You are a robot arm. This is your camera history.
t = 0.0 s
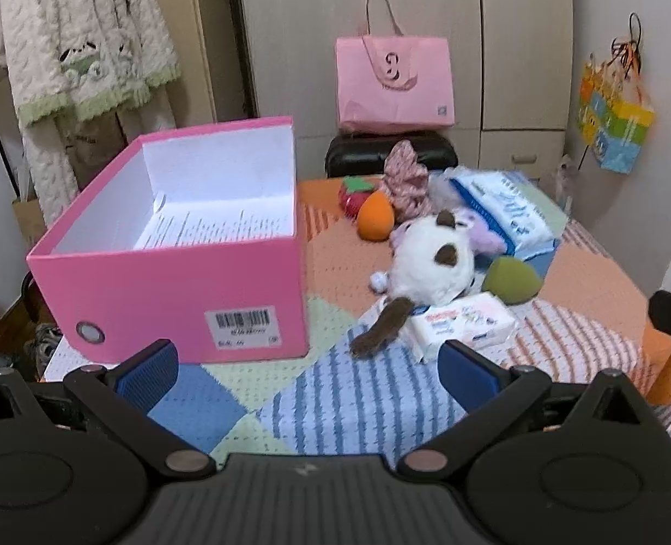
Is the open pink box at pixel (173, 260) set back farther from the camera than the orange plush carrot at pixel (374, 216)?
no

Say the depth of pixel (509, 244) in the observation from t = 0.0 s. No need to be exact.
39 cm

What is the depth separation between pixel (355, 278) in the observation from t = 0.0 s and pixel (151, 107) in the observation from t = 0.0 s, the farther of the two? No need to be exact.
73 cm

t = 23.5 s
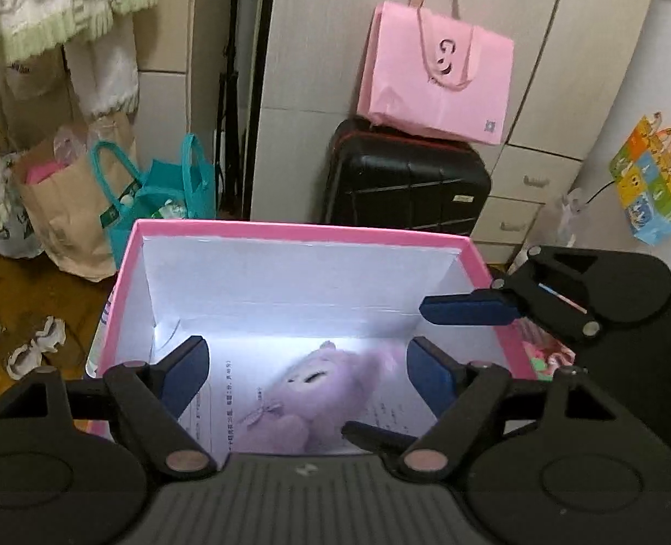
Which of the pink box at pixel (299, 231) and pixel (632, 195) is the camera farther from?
pixel (632, 195)

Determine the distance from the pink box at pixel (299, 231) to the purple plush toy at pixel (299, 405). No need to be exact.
10 cm

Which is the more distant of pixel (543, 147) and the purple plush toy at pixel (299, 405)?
pixel (543, 147)

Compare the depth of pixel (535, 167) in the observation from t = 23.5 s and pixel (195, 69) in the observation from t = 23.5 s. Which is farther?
pixel (535, 167) in the observation from t = 23.5 s

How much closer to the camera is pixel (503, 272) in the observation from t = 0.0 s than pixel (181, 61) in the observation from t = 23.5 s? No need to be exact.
54 cm

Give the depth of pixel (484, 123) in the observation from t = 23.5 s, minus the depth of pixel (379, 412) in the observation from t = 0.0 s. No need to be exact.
55 cm

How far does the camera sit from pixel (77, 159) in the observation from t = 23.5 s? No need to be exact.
73 cm

